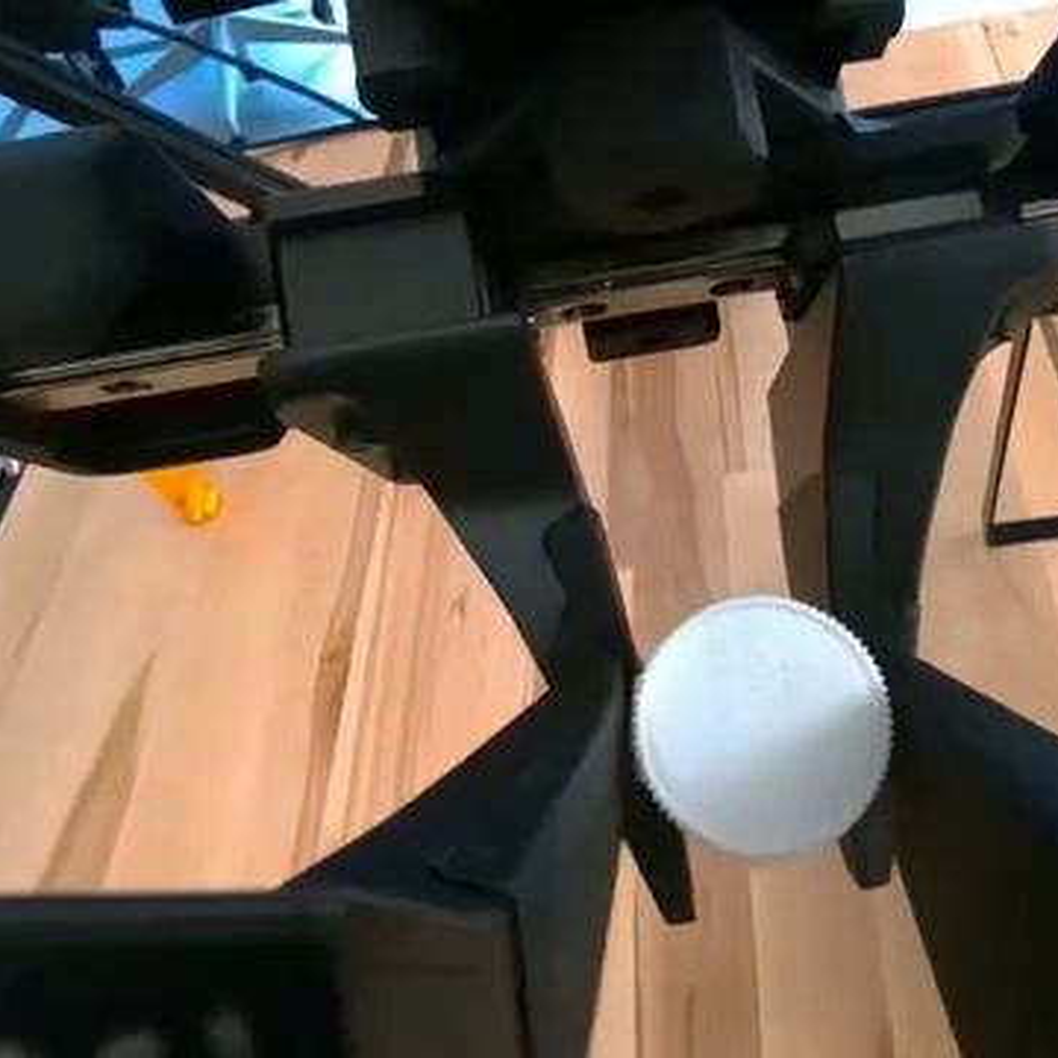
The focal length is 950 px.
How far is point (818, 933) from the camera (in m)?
0.335
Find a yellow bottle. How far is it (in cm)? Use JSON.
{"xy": [201, 495], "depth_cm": 49.2}
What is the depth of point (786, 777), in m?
0.094
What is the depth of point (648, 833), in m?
0.112
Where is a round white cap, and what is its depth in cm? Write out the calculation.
Location: (762, 700)
Edge pixels: (761, 598), (761, 856)
Apparent size = 856 − 598 = 258 px
Physical size ≈ 2.5 cm
Depth = focal length × physical size / apparent size = 950 × 2.5 / 258 = 9.2 cm
